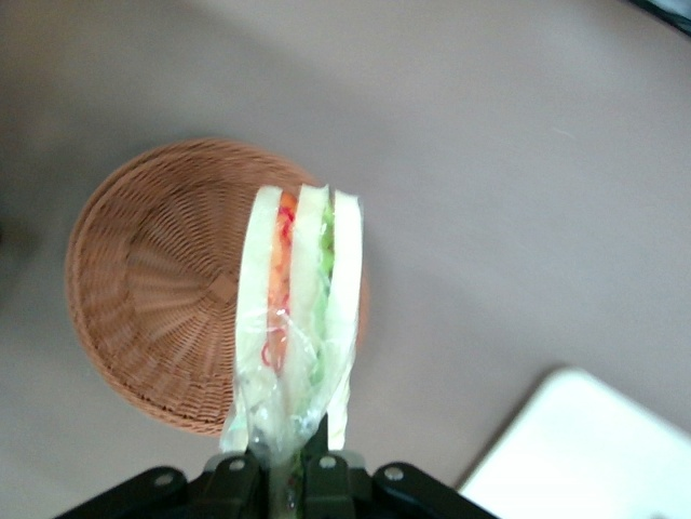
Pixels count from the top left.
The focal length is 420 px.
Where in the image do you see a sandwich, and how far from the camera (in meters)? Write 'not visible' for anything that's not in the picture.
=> (x=298, y=315), 0.145 metres
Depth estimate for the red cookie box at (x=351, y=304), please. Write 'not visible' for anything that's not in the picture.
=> not visible
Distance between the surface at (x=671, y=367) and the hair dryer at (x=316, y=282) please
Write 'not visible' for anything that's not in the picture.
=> not visible
